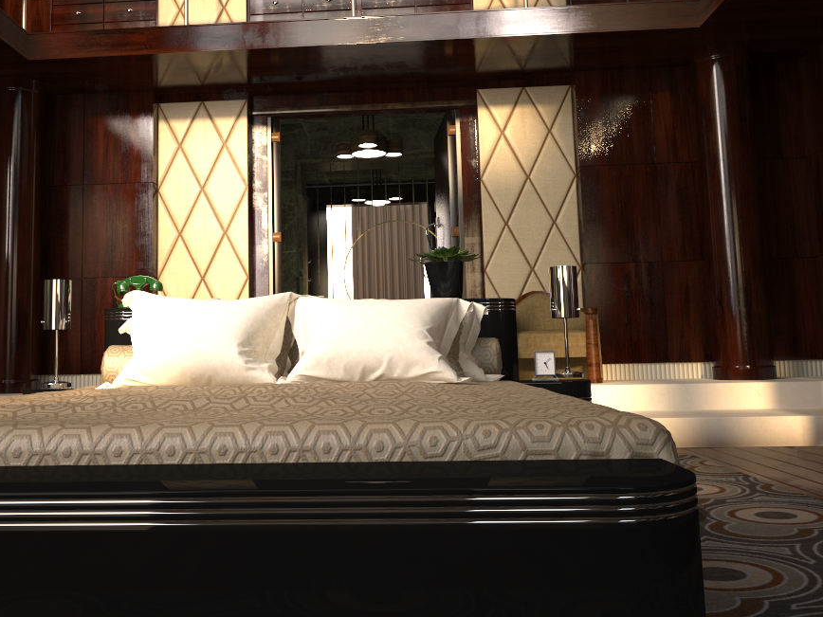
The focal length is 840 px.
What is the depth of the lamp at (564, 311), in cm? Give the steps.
Opposite edges: (563, 265), (567, 378)
Physical size ≈ 39.5 cm
Size in pixels = √((567 − 563)² + (378 − 265)²) = 113 px
Distance = focal length × physical size ÷ size in pixels = 840 × 39.5 ÷ 113 = 293.6 cm
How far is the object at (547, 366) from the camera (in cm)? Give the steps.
Opposite edges: (545, 350), (545, 382)
Physical size ≈ 10.6 cm
Size in pixels = 382 − 350 = 32 px
Distance = focal length × physical size ÷ size in pixels = 840 × 10.6 ÷ 32 = 278.2 cm
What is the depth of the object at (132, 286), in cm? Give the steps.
Opposite edges: (115, 299), (161, 282)
Physical size ≈ 19.0 cm
Size in pixels = √((161 − 115)² + (299 − 282)²) = 49 px
Distance = focal length × physical size ÷ size in pixels = 840 × 19.0 ÷ 49 = 325.7 cm
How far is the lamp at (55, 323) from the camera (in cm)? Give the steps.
Opposite edges: (56, 278), (55, 389)
Physical size ≈ 40.1 cm
Size in pixels = √((56 − 55)² + (389 − 278)²) = 111 px
Distance = focal length × physical size ÷ size in pixels = 840 × 40.1 ÷ 111 = 303.5 cm
